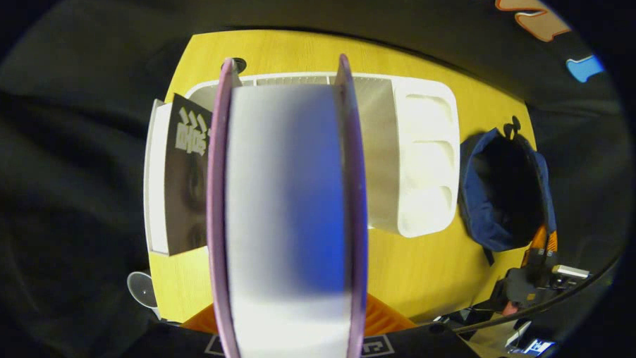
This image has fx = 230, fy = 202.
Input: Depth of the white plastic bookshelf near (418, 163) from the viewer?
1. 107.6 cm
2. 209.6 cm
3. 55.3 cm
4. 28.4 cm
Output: 4
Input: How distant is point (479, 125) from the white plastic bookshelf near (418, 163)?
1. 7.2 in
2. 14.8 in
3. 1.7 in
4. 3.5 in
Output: 2
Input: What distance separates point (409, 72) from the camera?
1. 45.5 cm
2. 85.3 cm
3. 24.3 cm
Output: 1
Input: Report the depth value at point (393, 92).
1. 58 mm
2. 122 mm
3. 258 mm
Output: 3
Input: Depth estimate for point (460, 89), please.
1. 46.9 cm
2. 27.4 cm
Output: 1
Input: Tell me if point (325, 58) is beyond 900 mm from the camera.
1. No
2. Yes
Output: 1
